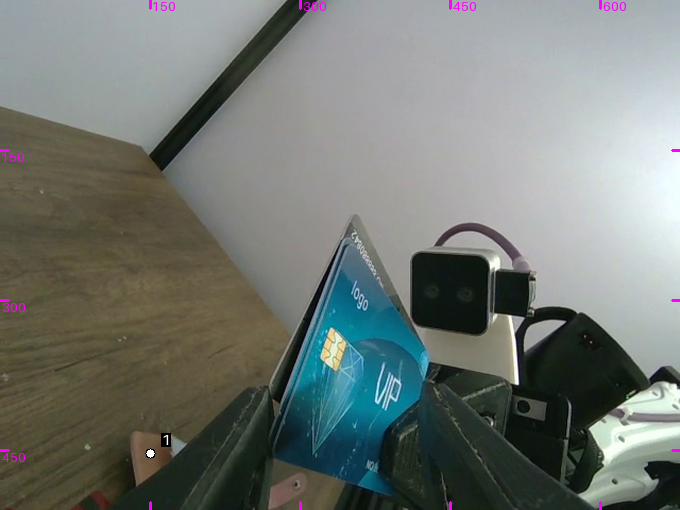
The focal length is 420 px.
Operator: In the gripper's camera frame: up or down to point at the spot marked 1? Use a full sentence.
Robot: As shown by the wrist cam, the gripper reaches the spot marked 1 in aim by moving down.
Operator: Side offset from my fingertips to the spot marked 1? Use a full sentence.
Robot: I need to move sideways to line up with the spot marked 1, and the move is 16.7 cm left.
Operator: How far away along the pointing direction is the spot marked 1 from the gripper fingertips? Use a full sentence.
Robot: For the fingertips to be even with the spot marked 1, the arm must advance 17.8 cm.
